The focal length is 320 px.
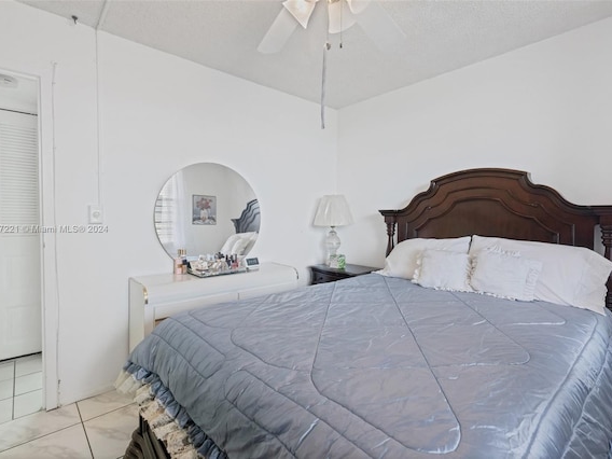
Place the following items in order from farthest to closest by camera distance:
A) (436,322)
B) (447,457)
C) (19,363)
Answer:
(19,363), (436,322), (447,457)

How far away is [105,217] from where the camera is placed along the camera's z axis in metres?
2.32

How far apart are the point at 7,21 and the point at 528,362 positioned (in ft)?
10.4

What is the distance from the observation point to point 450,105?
2.81 m

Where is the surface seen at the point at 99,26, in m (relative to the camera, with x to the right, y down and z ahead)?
(-1.39, -1.37, 2.23)

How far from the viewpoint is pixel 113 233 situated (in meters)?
2.36

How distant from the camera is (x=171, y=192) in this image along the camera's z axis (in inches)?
103

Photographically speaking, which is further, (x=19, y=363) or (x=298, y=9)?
(x=19, y=363)

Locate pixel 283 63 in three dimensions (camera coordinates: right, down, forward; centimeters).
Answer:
(-18, -138, 270)

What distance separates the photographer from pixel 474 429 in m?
0.74

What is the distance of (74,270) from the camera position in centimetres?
222

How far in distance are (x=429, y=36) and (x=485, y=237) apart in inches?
59.7

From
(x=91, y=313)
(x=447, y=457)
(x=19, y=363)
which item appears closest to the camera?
(x=447, y=457)

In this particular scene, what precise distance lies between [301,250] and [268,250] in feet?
1.39

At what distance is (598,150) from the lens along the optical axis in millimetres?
2076

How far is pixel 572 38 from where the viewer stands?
7.09 ft

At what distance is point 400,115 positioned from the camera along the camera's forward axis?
3.19 m

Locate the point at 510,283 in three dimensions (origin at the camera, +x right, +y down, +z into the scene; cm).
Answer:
(123, 33, 191)

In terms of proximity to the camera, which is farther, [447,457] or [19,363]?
[19,363]

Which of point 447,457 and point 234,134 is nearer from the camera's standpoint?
point 447,457

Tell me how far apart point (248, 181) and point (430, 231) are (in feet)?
5.68

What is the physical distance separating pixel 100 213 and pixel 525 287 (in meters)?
2.80

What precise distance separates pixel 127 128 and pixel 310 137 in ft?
6.01
